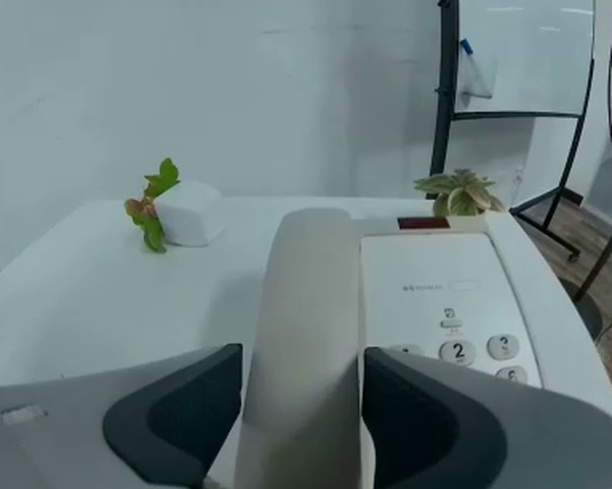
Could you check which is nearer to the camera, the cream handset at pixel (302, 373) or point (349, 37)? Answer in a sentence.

Depth-wise, of the cream handset at pixel (302, 373) and point (349, 37), the nearer is the cream handset at pixel (302, 373).

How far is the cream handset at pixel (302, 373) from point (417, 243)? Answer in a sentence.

Measured point to point, the cream handset at pixel (302, 373) and point (417, 243) are 12.1 cm apart.

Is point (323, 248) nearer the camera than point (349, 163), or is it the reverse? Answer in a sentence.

When point (323, 248) and point (349, 163) are compared by distance to the camera, the closer is point (323, 248).

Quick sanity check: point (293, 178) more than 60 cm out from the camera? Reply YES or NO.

YES

